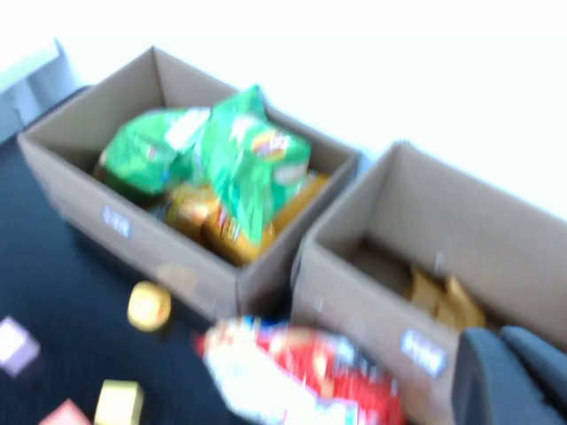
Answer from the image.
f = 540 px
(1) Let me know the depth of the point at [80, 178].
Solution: 0.564m.
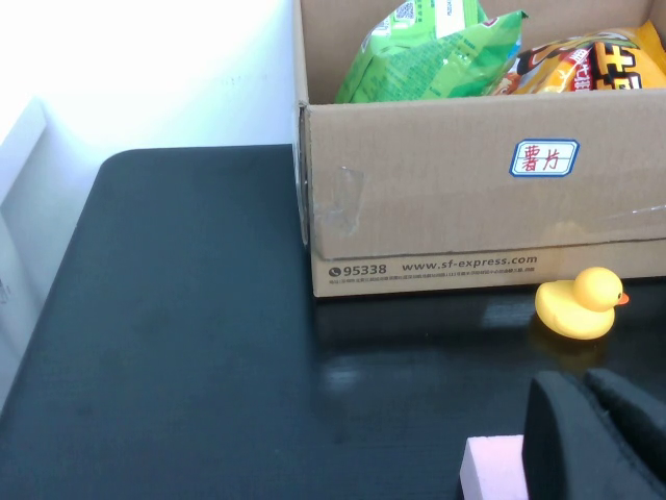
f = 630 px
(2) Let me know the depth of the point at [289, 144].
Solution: 0.615m.
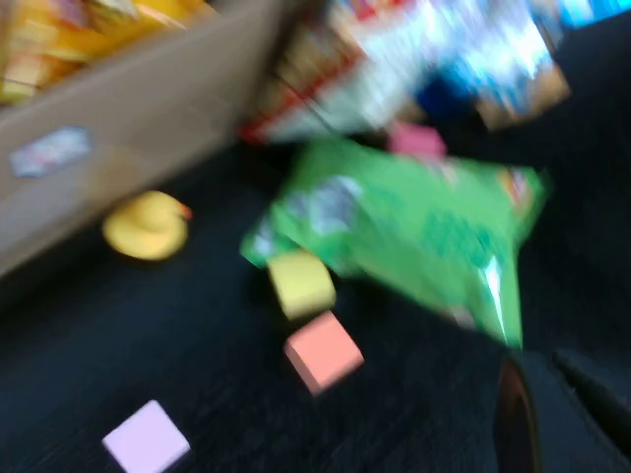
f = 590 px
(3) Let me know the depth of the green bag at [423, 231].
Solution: 0.367m.
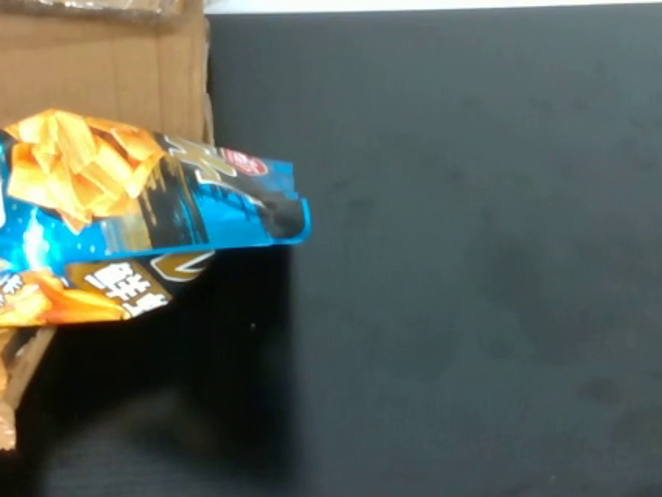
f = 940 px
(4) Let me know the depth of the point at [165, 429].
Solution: 0.375m.
